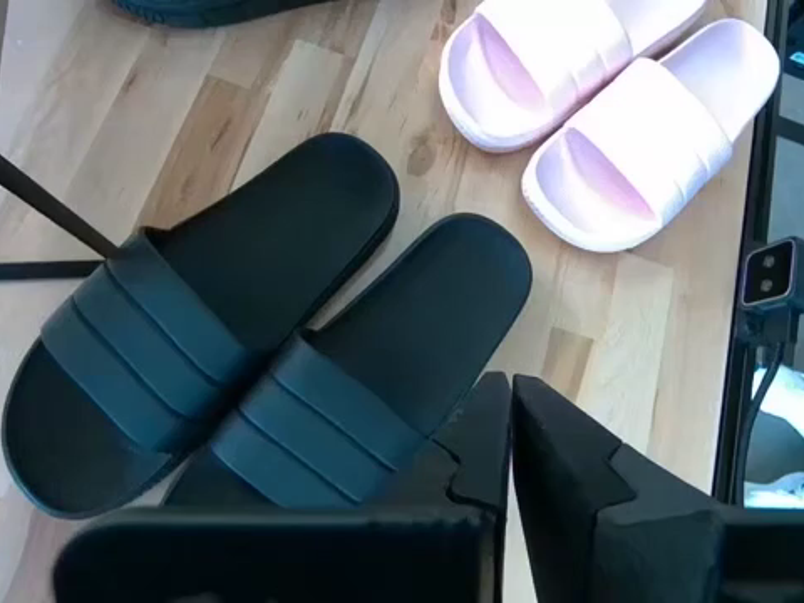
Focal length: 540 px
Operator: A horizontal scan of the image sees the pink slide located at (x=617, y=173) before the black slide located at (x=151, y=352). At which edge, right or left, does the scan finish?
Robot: left
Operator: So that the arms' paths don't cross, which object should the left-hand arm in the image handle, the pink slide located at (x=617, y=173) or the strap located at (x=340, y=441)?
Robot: the strap
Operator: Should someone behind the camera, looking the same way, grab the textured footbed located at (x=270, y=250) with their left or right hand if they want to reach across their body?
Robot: right
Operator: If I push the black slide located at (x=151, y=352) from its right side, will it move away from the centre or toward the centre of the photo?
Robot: away from the centre
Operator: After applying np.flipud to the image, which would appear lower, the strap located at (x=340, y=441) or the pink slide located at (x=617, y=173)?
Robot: the pink slide
